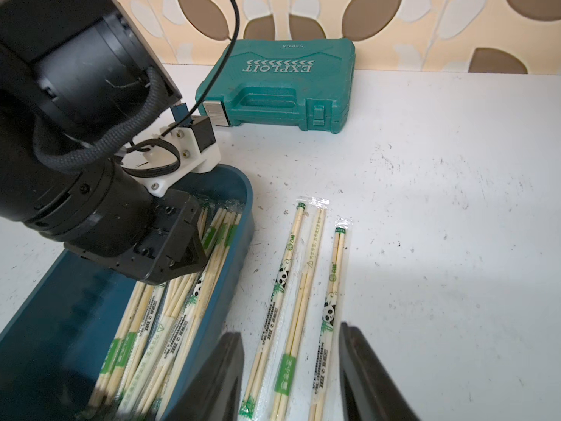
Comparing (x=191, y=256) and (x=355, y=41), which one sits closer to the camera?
(x=191, y=256)

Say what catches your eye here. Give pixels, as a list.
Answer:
- box [240,231]

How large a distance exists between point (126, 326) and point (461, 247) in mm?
360

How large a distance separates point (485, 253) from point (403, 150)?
162mm

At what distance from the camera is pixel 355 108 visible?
428mm

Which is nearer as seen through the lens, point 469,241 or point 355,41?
point 469,241

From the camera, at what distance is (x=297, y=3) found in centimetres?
47.1

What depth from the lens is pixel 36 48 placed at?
0.11 m

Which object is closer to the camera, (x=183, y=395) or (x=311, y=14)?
(x=183, y=395)

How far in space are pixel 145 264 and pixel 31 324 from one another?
0.473 ft

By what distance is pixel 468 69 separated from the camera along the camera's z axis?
18.27 inches

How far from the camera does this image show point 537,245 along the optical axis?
26.4 cm

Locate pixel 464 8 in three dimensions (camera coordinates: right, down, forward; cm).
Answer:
(30.4, -31.1, 40.4)

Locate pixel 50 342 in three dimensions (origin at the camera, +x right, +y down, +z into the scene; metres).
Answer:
(-0.214, 0.115, 0.245)

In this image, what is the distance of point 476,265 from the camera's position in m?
0.26

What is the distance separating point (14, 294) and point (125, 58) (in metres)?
0.34

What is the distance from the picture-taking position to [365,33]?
475mm

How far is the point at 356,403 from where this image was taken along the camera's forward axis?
0.08 metres
